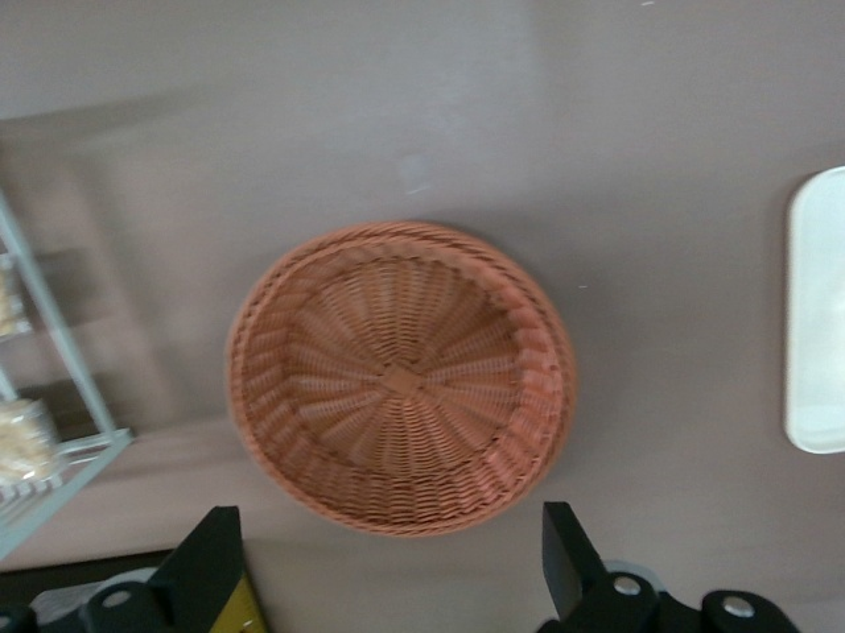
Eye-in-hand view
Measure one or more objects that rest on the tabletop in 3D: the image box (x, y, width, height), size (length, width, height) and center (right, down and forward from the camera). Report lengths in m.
brown wicker basket: [228, 222, 348, 313]; [0.284, 0.281, 0.058]; [-0.018, 0.058, 0.459] m

